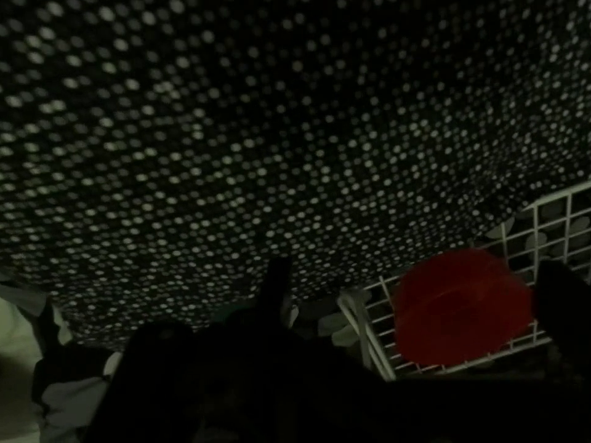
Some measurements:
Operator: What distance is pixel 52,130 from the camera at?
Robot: The depth is 20.4 centimetres.
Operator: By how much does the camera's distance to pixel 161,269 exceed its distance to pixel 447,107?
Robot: Depth difference is 4.1 centimetres.
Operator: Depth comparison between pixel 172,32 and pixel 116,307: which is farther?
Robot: My answer is pixel 116,307.
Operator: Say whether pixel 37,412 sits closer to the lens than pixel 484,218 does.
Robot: no
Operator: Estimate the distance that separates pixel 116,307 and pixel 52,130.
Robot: Somewhere around 14.5 centimetres.
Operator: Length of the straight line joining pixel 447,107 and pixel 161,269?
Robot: Close to 18.7 centimetres.
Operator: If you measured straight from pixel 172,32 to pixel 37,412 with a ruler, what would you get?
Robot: Best guess: 59.5 centimetres.
